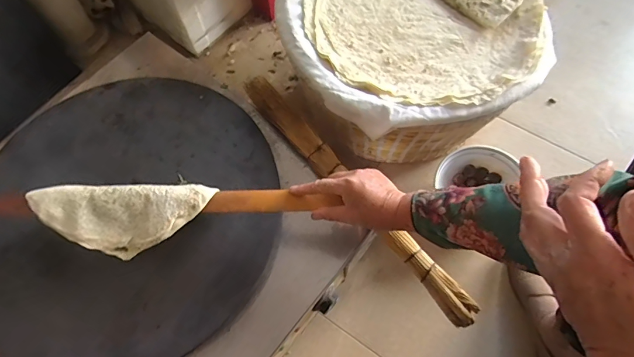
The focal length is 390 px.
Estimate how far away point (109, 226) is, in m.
0.540
